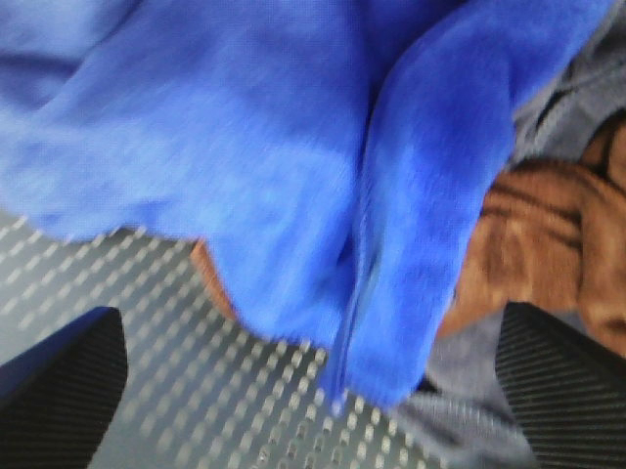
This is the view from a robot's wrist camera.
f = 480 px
Guess how far the grey cloth @ [460, 420] is from the lens. (in millimetres) Roughly is fine.
227mm
nearer the camera? the royal-blue towel @ [293, 167] or the grey perforated basket @ [177, 333]
The royal-blue towel
Report the depth value at the brown cloth @ [548, 234]. (in millimetres) Roughly is fine.
193mm
If you measured from the camera, would point [131, 365] or point [220, 76] be closer?
Point [220, 76]
Between point [171, 339] and point [473, 288], what's closest to the camera?
Point [473, 288]
